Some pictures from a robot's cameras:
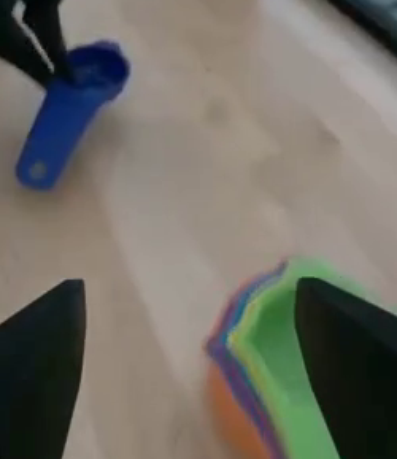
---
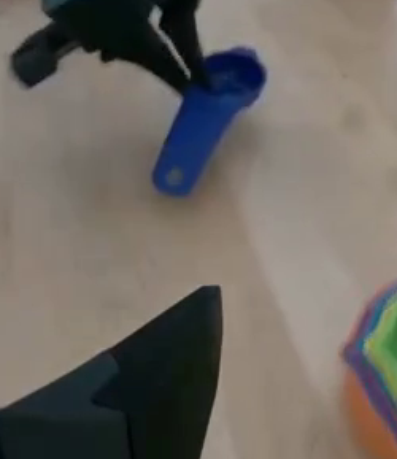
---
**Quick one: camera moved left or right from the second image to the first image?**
Right

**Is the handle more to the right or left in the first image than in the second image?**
Left

